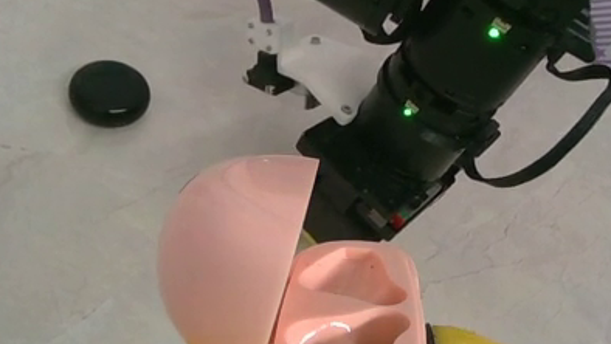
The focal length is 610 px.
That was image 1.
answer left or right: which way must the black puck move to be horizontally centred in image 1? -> right
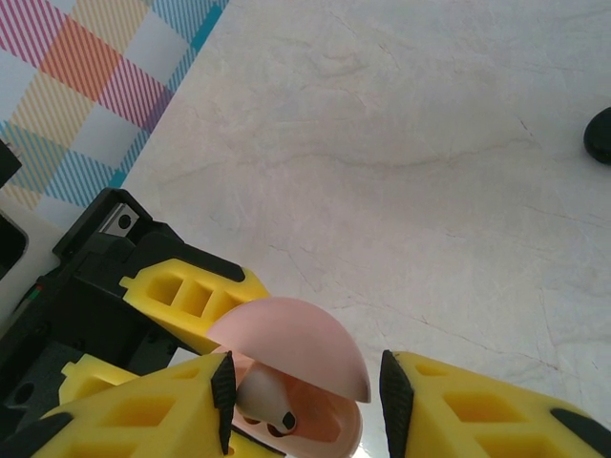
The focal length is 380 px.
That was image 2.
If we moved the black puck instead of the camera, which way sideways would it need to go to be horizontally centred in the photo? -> left
